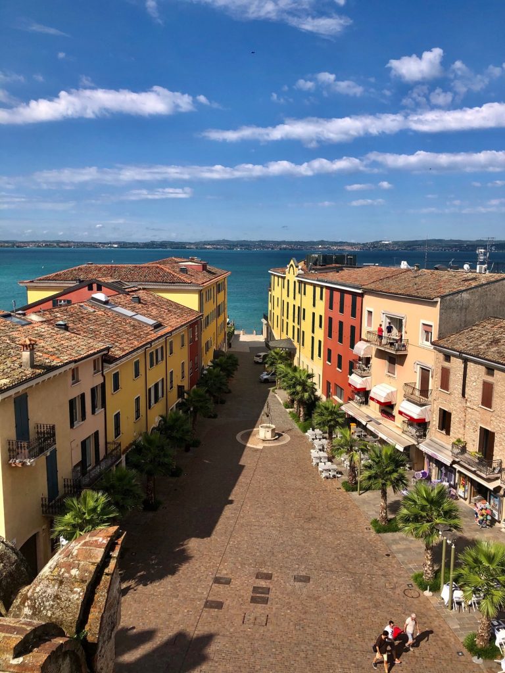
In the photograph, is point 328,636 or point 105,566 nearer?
point 105,566

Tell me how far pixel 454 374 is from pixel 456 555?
10150 millimetres

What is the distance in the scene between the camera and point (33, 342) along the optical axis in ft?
68.7

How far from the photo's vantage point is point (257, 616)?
20.4 m

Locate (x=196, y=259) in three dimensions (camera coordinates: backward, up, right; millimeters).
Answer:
(-76500, 11449, -8304)

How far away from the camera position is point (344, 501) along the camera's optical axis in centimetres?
3117

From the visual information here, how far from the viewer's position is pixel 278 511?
1160 inches

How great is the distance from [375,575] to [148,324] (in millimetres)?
23361

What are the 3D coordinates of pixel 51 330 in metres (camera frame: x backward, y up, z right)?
(-27.16, 0.33, -10.66)

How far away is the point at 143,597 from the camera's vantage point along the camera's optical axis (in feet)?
70.5

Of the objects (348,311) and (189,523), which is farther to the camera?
(348,311)

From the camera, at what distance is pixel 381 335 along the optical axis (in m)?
36.6

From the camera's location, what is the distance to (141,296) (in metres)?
48.4

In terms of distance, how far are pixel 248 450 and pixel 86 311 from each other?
52.3 ft

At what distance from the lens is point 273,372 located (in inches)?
2400

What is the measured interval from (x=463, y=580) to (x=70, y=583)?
57.3ft

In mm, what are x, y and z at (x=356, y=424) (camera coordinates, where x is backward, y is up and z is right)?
(-42219, -7240, 8542)

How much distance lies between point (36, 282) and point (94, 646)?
186 feet

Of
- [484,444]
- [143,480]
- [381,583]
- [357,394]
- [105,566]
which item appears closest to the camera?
[105,566]

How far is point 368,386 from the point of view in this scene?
39.9 metres

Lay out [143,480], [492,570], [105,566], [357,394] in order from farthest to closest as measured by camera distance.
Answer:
[357,394], [143,480], [492,570], [105,566]

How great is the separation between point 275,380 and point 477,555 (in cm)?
4356

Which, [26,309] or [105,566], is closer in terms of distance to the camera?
[105,566]
